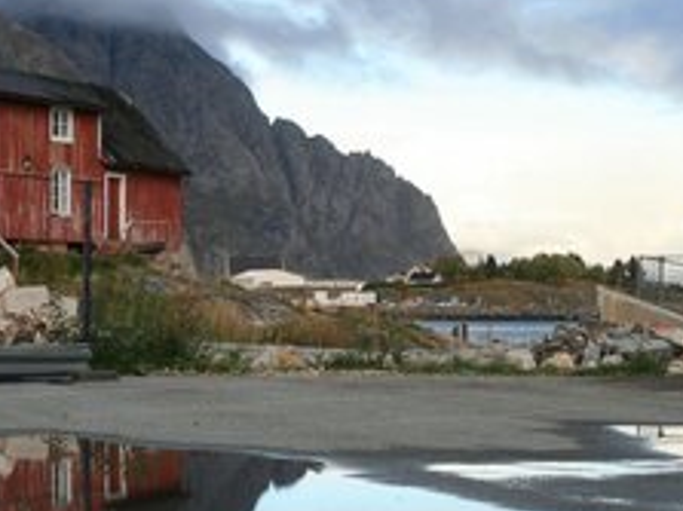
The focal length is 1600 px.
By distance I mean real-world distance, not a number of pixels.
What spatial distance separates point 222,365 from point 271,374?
5.21 feet

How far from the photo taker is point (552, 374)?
1200 inches

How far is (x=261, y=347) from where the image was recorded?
34.2 meters

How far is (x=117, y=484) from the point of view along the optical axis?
12.6 m

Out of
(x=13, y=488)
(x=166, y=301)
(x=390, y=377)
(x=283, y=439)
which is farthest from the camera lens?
(x=166, y=301)

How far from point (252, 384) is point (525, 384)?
4749mm

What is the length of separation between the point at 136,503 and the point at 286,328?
29310mm

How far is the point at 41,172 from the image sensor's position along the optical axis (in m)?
52.4

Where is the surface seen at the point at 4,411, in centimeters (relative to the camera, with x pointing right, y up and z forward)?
(-419, -194, 1955)

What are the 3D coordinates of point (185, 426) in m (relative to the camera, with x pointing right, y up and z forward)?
(-1.76, -1.94, 17.91)

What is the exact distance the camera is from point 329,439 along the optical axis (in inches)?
658

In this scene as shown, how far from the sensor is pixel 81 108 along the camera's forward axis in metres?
54.7

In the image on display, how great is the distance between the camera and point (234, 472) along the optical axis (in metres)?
13.7

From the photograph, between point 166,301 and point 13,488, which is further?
point 166,301

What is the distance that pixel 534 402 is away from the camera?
22.7 meters

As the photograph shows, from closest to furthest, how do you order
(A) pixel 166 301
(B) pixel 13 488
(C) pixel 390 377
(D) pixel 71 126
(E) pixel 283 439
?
1. (B) pixel 13 488
2. (E) pixel 283 439
3. (C) pixel 390 377
4. (A) pixel 166 301
5. (D) pixel 71 126

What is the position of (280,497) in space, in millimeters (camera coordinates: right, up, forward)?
(-467, -1850, 12146)

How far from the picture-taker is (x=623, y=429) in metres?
18.6

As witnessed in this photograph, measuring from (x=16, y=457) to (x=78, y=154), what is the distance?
135ft

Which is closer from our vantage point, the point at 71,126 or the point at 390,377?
the point at 390,377

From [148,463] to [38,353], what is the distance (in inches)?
468

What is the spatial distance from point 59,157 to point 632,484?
42775 mm

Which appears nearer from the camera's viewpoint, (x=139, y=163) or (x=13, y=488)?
(x=13, y=488)
